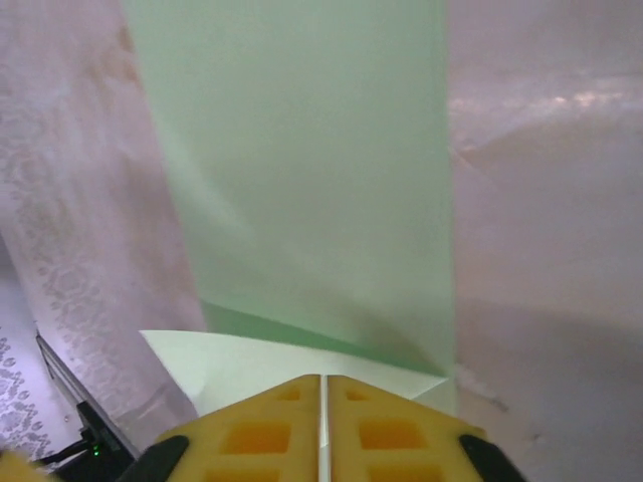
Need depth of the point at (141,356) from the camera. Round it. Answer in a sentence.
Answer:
The z-distance from the camera to the point at (141,356) is 23 centimetres.
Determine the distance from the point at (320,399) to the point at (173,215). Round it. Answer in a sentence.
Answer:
Taking depth into account, the point at (320,399) and the point at (173,215) are 10 centimetres apart.
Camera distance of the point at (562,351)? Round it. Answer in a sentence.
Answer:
Seen from the camera, the point at (562,351) lies at a depth of 6 centimetres.
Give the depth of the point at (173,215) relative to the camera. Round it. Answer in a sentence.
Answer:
The point at (173,215) sits 15 centimetres from the camera.
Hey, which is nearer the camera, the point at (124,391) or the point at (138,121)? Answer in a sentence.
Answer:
Checking the point at (124,391) against the point at (138,121), the one with less depth is the point at (138,121).
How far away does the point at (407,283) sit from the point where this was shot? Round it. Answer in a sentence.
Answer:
The point at (407,283) appears at a camera distance of 8 centimetres.
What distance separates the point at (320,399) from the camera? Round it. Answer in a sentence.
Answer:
Looking through the camera, the point at (320,399) is about 8 centimetres away.
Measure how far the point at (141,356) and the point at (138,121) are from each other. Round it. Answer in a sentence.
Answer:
A string stretched from the point at (141,356) to the point at (138,121) would measure 15 centimetres.
